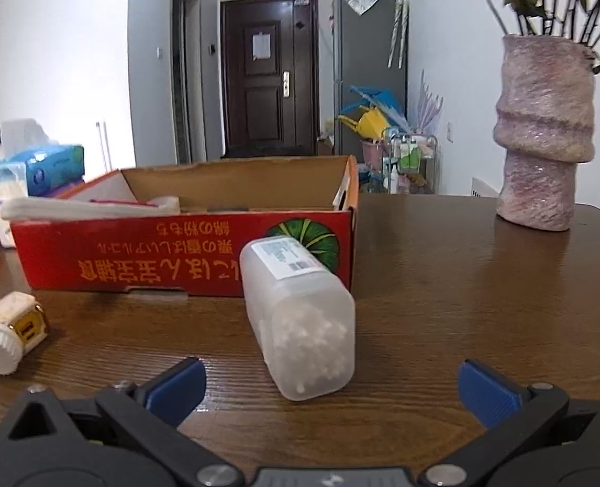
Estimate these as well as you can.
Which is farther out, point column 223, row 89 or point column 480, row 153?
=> point column 223, row 89
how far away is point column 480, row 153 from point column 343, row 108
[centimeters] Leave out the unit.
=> 168
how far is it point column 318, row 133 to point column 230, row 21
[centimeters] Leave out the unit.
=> 181
